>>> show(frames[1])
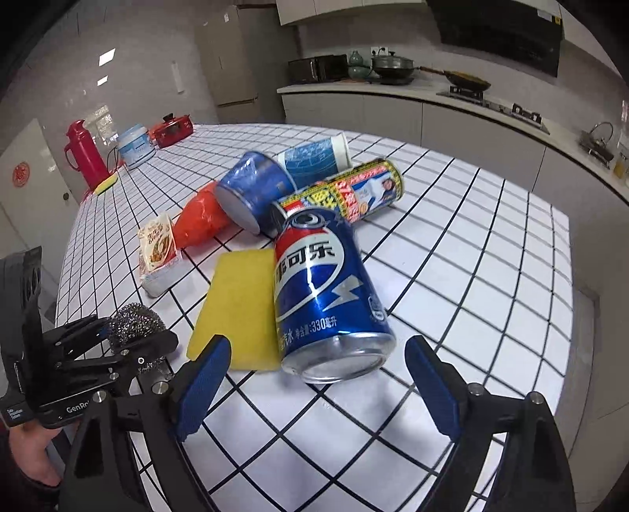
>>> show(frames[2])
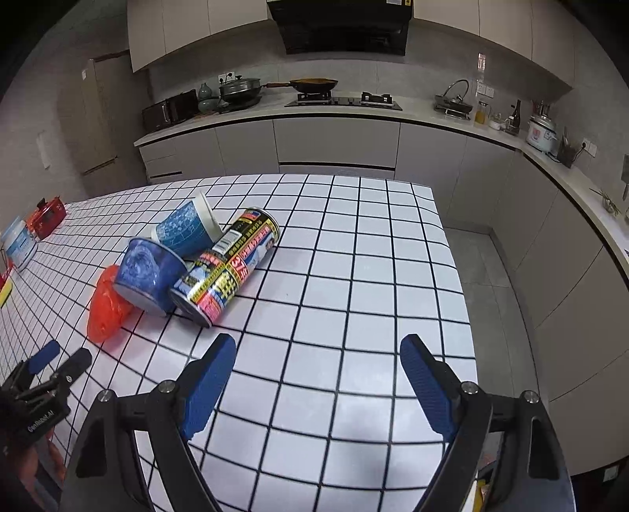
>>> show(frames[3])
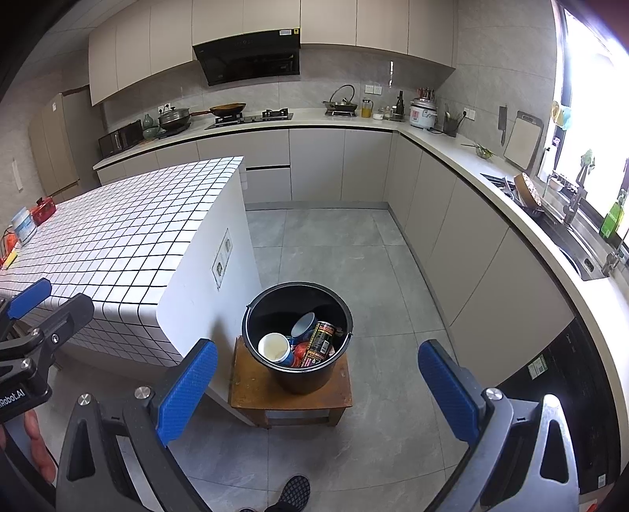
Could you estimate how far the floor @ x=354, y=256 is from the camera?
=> ~1.638 m
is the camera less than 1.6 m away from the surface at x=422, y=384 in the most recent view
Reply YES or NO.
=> YES
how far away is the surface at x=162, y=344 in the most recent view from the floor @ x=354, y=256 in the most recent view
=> ~1.429 m
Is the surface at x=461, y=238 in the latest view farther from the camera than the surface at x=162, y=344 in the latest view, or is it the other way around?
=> The surface at x=461, y=238 in the latest view
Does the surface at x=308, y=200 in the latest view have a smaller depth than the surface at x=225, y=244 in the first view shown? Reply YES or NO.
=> NO
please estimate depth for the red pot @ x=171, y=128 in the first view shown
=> ~0.655 m
